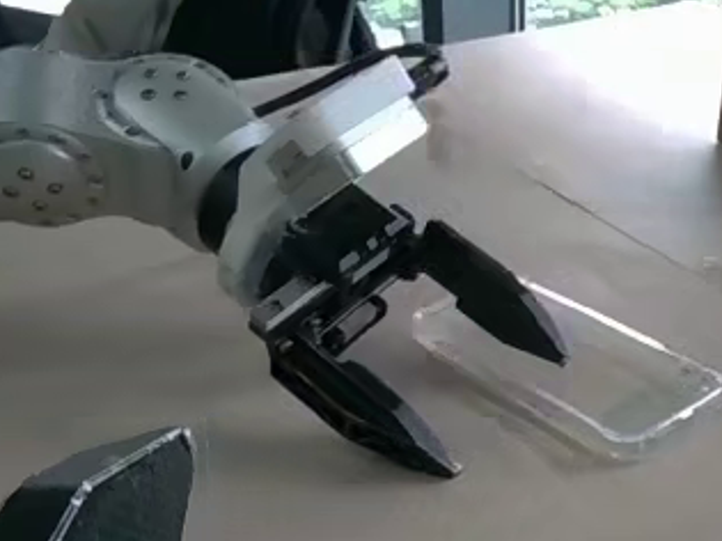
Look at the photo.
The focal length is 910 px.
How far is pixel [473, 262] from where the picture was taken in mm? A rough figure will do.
The depth is 336 mm.
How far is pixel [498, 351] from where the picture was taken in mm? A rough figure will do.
The depth is 368 mm.
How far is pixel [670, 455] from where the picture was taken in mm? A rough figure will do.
The depth is 299 mm.
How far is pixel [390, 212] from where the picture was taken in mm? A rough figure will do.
The depth is 333 mm.
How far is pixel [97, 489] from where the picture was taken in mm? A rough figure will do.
The depth is 79 mm.
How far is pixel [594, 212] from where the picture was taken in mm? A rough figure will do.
The depth is 485 mm.
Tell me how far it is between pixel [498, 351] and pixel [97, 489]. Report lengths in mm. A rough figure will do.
About 300 mm.
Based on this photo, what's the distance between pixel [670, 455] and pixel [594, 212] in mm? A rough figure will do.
Around 208 mm.
